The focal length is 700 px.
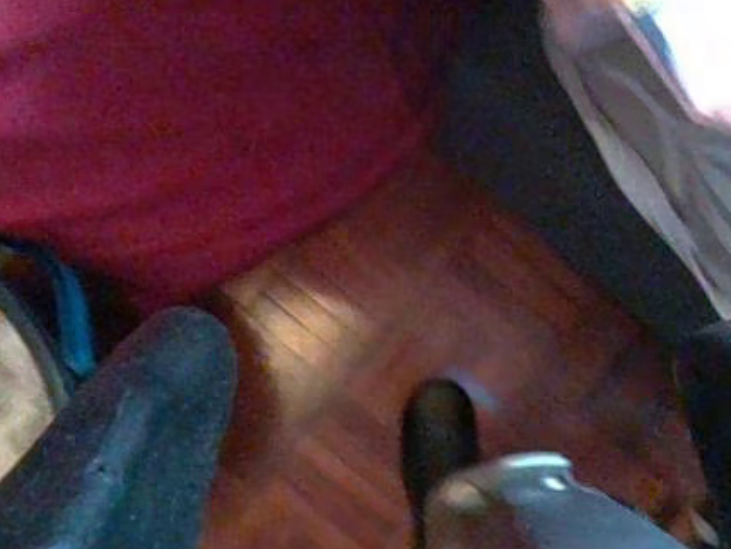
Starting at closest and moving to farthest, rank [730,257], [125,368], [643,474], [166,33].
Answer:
1. [125,368]
2. [730,257]
3. [166,33]
4. [643,474]

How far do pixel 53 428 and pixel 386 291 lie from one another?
57.3 centimetres

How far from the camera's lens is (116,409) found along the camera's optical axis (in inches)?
2.75

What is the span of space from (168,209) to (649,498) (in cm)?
49.1

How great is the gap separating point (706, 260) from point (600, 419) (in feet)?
1.15

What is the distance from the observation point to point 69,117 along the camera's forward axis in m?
0.34

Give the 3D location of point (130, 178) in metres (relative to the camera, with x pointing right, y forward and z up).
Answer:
(-0.133, 0.400, 0.053)

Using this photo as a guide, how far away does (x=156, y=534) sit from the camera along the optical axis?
0.227ft

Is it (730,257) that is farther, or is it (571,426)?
(571,426)

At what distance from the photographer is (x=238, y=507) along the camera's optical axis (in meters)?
0.62

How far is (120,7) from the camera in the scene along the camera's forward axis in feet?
0.99

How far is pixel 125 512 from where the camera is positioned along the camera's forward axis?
6.3 cm

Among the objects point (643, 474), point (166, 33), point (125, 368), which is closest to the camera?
point (125, 368)

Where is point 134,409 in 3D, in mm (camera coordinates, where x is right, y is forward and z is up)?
(-24, 71, -14)

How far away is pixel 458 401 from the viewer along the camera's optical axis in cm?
61.8

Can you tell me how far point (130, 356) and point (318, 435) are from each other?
567 millimetres

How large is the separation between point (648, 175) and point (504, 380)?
1.182 ft

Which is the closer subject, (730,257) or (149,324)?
(149,324)

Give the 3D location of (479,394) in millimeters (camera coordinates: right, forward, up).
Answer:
(105, 630, -112)

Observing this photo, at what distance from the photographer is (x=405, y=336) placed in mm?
637

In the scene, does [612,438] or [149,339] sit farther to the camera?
[612,438]

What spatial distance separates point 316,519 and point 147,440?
0.59 m

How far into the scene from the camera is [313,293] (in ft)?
2.11
